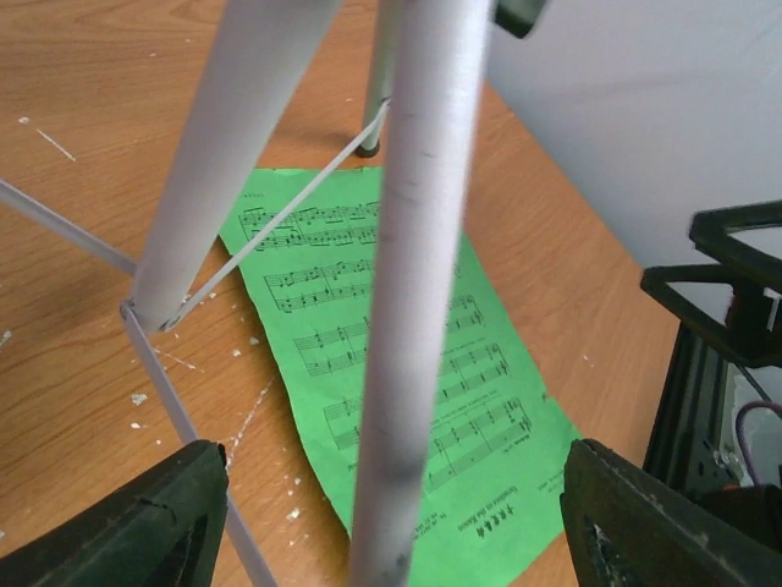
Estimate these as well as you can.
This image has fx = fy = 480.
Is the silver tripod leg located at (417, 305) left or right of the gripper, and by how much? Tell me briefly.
0.3 cm to the right, more or less.
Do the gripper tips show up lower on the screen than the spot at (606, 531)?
No.
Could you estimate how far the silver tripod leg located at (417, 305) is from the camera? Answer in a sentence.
The camera is 7.3 cm from the silver tripod leg located at (417, 305).
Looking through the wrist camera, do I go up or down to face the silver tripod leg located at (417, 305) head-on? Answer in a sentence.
Go up to aim at the silver tripod leg located at (417, 305).
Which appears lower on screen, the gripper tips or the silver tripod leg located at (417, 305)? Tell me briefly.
In the image, the gripper tips appear lower than the silver tripod leg located at (417, 305).
